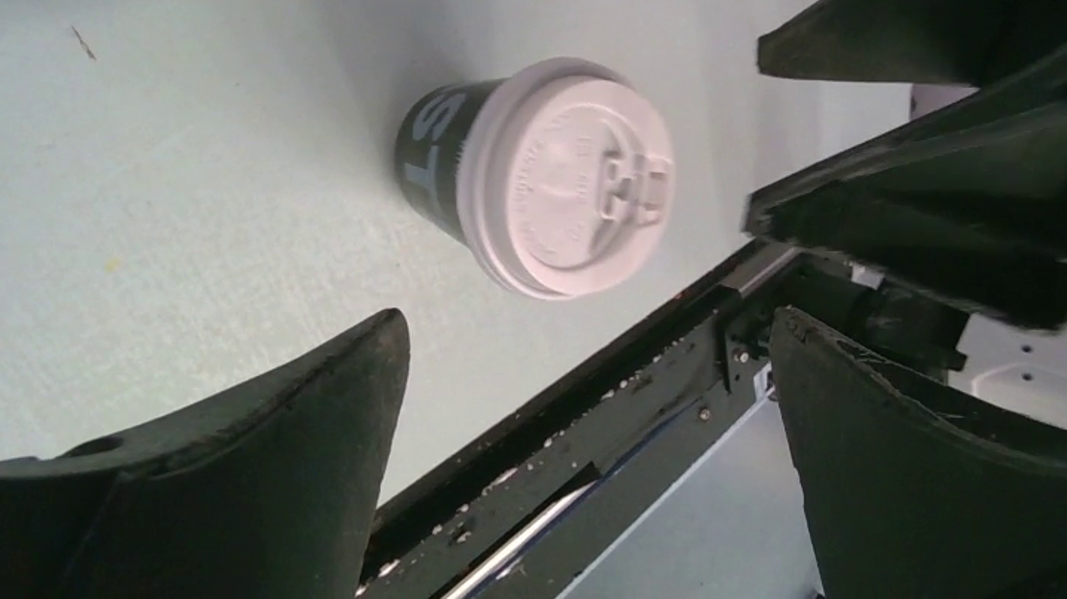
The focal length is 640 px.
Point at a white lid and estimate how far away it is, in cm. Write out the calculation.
Position in the image: (580, 164)
Edges: (577, 76), (577, 295)
Size in the image = 295 - 76 = 219 px
Physical size ≈ 7.7 cm
Depth = focal length * physical size / size in the image = 640 * 7.7 / 219 = 22.5 cm
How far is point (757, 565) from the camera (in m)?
0.642
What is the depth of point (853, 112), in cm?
57.2
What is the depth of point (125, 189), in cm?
22.1
